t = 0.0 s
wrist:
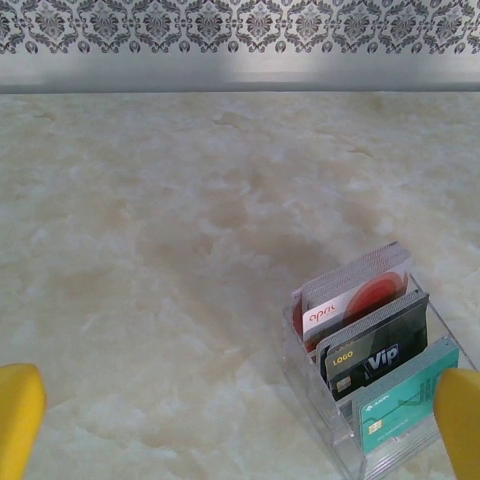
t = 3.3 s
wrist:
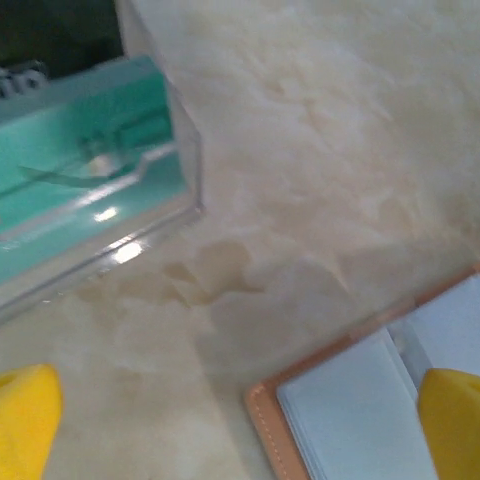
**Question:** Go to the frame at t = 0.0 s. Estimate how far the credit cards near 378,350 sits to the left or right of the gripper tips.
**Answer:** right by 9.3 cm

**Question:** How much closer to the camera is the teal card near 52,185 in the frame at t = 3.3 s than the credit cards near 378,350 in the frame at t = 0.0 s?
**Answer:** 13.0 cm

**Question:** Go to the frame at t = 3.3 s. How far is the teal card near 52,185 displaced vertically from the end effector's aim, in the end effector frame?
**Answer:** up by 3.1 cm

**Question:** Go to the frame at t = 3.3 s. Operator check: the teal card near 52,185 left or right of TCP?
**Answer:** left

